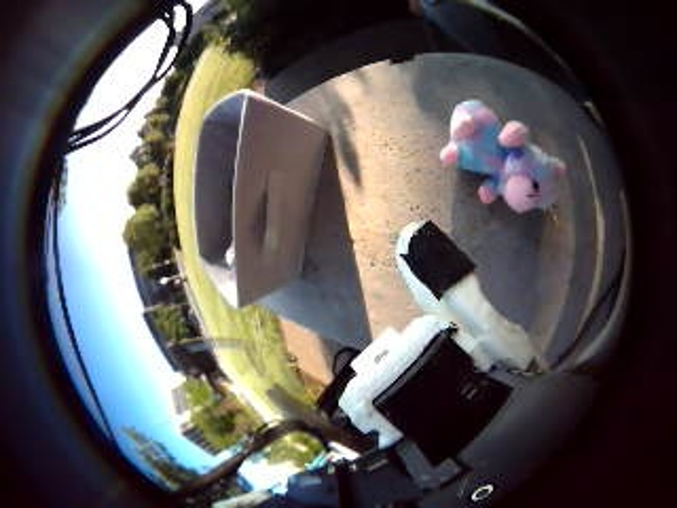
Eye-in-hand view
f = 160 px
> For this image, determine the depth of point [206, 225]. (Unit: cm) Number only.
32.6
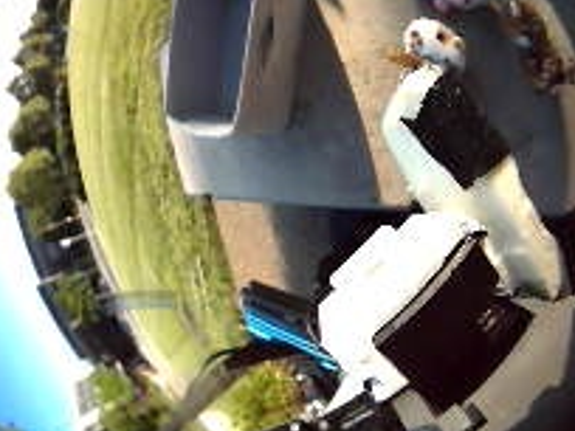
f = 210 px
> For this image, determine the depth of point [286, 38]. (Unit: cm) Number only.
30.6
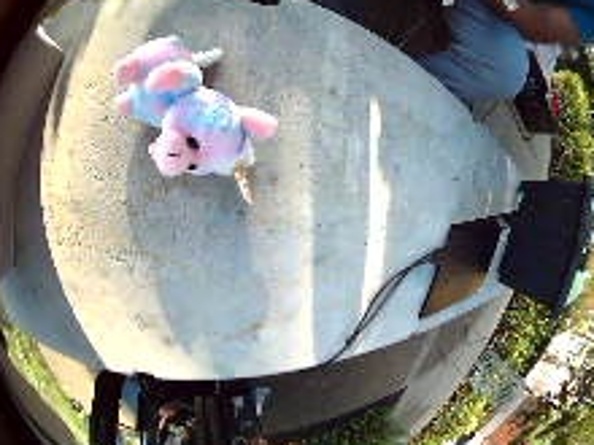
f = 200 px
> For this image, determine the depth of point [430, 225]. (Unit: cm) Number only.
33.7
